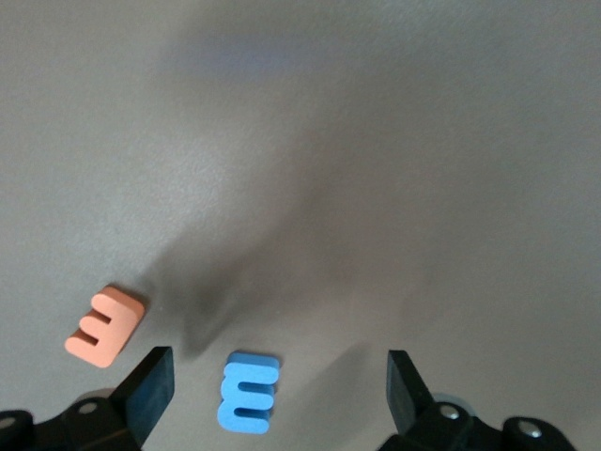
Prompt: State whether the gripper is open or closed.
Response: Open

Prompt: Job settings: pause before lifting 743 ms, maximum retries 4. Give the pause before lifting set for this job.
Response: 743 ms

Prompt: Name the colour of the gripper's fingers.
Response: Black

Prompt: Which is more close to camera, the spot at pixel (152, 81) or the spot at pixel (295, 380)?
Response: The spot at pixel (152, 81)

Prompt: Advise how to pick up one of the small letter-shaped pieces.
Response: Grip it gently by its sides

